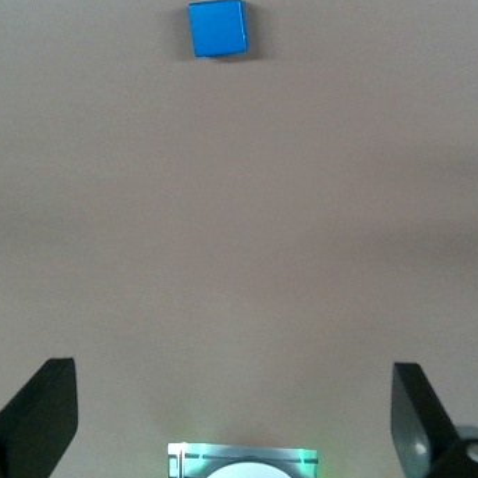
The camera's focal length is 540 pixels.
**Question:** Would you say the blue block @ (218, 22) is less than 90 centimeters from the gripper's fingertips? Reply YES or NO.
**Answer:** YES

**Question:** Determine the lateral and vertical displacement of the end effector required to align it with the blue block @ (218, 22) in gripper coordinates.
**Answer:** 3.9 centimeters left, 16.5 centimeters up

